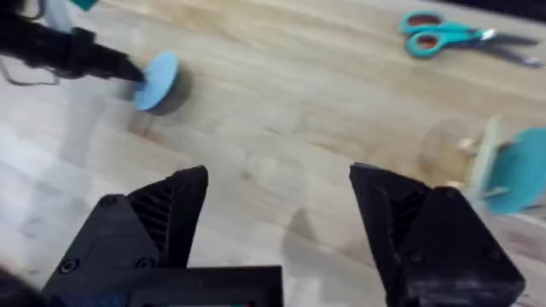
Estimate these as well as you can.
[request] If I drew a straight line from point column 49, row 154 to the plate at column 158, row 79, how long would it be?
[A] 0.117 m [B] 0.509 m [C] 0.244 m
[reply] [C]
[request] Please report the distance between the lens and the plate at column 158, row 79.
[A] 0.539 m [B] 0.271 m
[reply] [A]
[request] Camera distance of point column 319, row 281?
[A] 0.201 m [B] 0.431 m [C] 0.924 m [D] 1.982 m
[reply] [B]
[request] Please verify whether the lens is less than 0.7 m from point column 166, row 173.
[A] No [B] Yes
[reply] [B]
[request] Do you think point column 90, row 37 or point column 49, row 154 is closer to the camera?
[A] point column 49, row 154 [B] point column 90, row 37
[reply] [B]
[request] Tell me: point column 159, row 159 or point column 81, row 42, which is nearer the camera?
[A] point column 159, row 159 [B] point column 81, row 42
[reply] [B]
